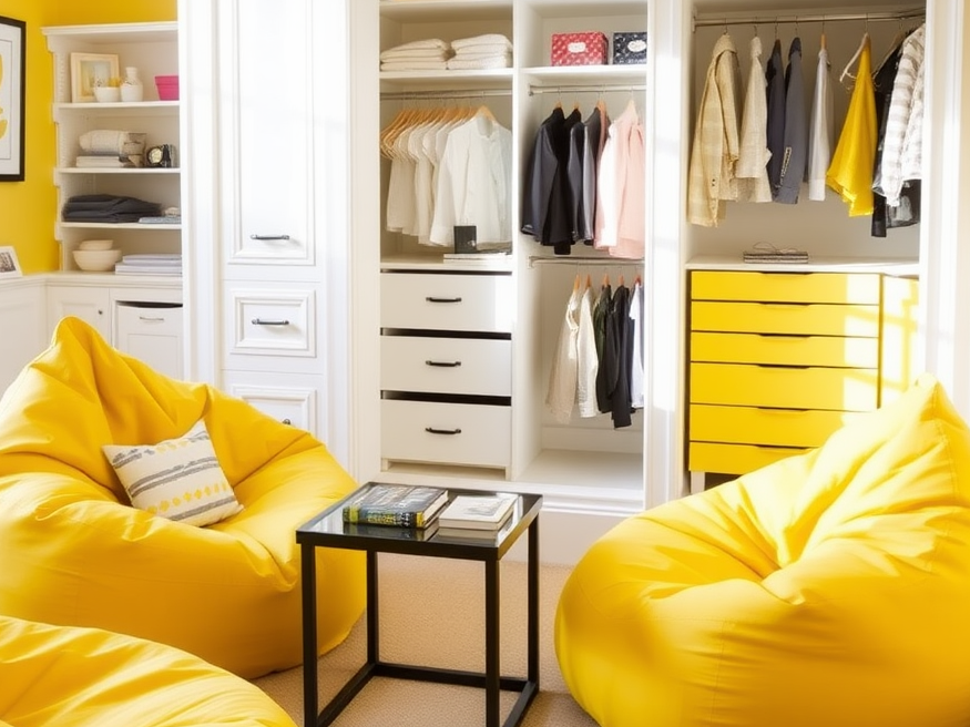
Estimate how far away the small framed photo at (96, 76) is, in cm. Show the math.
Edges: (69, 77), (120, 77)
True size ~ 23.5 cm
Size in pixels = 120 - 69 = 51 px
Focal length ~ 1250 px
Distance = focal length * true size / size in pixels = 1250 * 23.5 / 51 = 576.0 cm
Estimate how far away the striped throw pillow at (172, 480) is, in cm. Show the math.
Edges: (103, 447), (239, 512)
True size ~ 41.2 cm
Size in pixels = sqrt((239 - 103)**2 + (512 - 447)**2) = 151 px
Distance = focal length * true size / size in pixels = 1250 * 41.2 / 151 = 341.1 cm
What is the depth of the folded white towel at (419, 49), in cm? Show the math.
Edges: (381, 53), (449, 52)
True size ~ 26.3 cm
Size in pixels = sqrt((449 - 381)**2 + (53 - 52)**2) = 68 px
Distance = focal length * true size / size in pixels = 1250 * 26.3 / 68 = 483.5 cm
